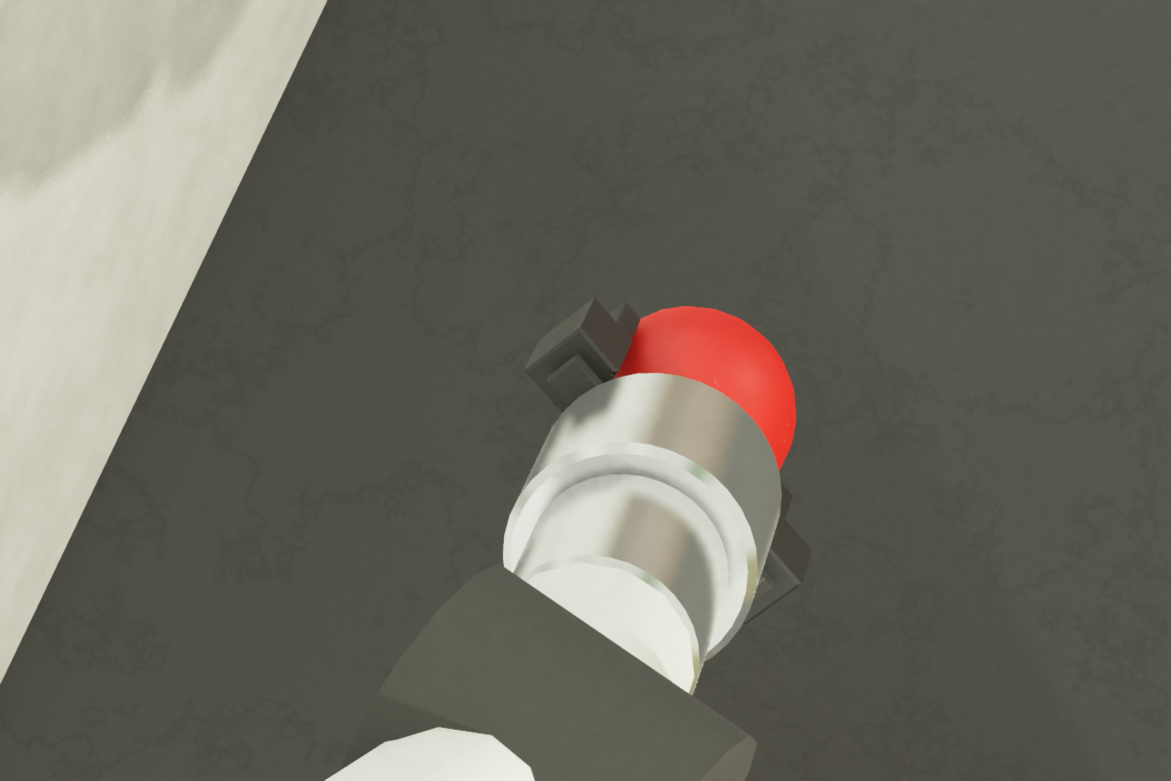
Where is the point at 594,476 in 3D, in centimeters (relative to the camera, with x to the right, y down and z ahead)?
(0.2, 2.4, 123.7)

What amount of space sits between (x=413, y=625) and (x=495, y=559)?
0.041 metres

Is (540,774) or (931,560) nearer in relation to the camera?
(540,774)

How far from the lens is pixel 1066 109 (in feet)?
5.738

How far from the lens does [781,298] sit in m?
1.719

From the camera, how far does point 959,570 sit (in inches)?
65.87

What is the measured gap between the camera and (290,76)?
176.0cm

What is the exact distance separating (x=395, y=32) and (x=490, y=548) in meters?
0.228

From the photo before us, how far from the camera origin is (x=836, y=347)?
1710 mm

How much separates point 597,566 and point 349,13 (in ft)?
2.097

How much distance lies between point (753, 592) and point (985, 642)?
433 mm

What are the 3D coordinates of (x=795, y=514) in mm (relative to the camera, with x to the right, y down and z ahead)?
(81, 48, 1683)

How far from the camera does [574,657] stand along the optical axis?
1.098 m

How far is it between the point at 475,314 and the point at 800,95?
16.2cm

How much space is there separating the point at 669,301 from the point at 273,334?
0.514 ft

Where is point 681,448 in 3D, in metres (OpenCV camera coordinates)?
(0.027, 0.017, 1.237)

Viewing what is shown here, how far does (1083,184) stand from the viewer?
1.736m

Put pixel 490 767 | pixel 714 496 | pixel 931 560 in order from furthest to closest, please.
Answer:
pixel 931 560, pixel 714 496, pixel 490 767

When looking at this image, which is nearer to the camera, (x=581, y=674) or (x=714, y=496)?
(x=581, y=674)

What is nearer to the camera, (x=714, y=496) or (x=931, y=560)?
(x=714, y=496)

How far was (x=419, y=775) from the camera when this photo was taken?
1.073 metres

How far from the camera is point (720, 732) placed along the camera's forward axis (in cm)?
109.7

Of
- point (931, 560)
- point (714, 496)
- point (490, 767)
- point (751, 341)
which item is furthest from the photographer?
point (931, 560)
